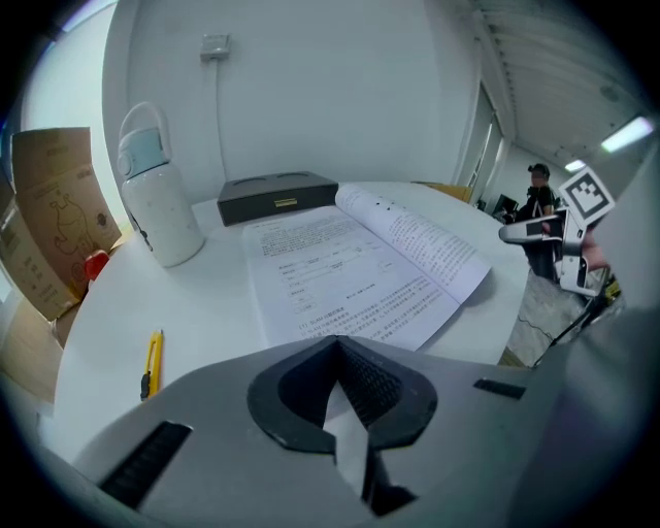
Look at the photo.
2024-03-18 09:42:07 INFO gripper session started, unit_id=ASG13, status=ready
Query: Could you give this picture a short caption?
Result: An open printed booklet lies on a round white table in front of a gripper.
Query: Which one is more in the foreground, the spot at <211, 182> or the notebook at <352, 257>? Tell me briefly.
Result: That's the notebook at <352, 257>.
Query: Can you tell how far the spot at <276, 219> is from the camera, in m? Tell me briefly.
Result: Estimated at 0.266 m.
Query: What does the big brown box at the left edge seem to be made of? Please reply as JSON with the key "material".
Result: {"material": "cardboard"}
Query: Please give distance of the notebook at <352, 257> from the spot at <340, 237>. (Unit: m) Tell me briefly.
Result: That's roughly 0.047 m.
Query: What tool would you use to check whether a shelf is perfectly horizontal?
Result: A spirit level
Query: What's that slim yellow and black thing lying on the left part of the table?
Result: It looks like a utility knife with a yellow body.
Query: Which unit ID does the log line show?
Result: The unit ID in the log line is ASG13.
Query: Which has more distance from the camera: the spot at <374, 206> or the spot at <324, 166>? Tell me briefly.
Result: The spot at <324, 166> lies farther out.
